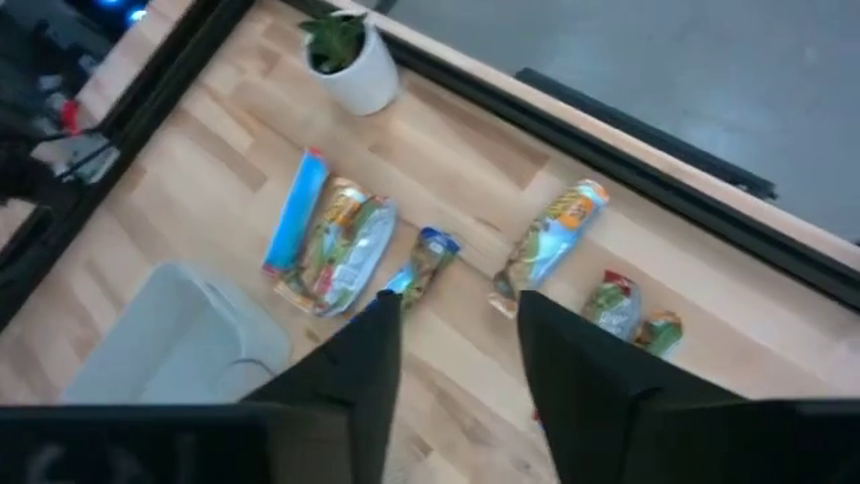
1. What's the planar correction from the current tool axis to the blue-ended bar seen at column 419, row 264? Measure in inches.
0.7 inches to the left, 4.0 inches down.
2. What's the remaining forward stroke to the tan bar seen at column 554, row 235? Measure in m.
0.242 meters.
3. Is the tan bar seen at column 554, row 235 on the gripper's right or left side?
Right.
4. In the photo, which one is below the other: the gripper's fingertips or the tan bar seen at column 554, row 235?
The gripper's fingertips.
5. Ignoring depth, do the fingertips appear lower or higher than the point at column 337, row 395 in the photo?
Higher.
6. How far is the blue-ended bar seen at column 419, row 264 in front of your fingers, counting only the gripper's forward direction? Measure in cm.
25.8 centimeters.
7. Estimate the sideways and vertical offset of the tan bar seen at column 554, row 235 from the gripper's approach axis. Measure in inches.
3.7 inches to the right, 2.7 inches down.
